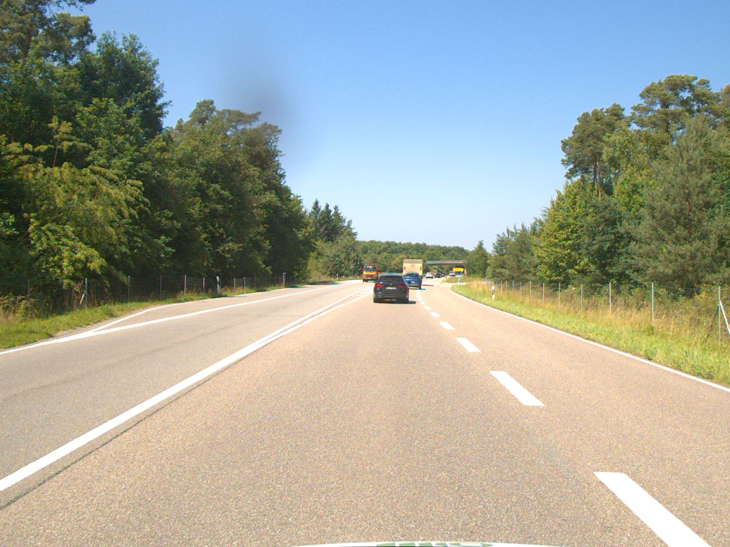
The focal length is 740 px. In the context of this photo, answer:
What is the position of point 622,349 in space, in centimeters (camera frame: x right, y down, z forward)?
(560, 158, 1583)

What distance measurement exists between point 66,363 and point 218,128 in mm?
56437

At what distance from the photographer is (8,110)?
38.4 metres

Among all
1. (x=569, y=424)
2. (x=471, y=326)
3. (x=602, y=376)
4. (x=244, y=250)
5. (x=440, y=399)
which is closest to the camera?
(x=569, y=424)

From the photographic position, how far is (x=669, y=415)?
26.7 feet

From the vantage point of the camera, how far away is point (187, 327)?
1905 centimetres

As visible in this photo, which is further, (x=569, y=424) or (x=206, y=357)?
(x=206, y=357)

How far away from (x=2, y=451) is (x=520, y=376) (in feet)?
23.5

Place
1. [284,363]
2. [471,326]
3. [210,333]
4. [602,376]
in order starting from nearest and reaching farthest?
[602,376] < [284,363] < [210,333] < [471,326]

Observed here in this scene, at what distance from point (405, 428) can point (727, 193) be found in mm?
39955

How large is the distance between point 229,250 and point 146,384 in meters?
55.8

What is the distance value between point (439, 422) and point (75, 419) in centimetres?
371

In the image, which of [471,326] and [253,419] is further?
[471,326]

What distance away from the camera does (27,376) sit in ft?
34.0

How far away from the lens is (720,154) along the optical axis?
143 feet

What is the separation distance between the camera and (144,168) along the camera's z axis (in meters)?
37.4

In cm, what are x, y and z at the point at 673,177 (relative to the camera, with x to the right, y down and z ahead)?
(1461, -434, 3435)

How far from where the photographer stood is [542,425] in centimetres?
750

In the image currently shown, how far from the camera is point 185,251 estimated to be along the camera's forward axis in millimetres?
53995

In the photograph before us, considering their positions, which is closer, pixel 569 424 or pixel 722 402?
pixel 569 424

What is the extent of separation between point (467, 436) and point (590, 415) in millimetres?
1872

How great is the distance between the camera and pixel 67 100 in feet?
129

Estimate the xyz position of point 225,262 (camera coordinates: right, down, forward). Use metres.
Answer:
(-12.38, -0.93, 65.91)
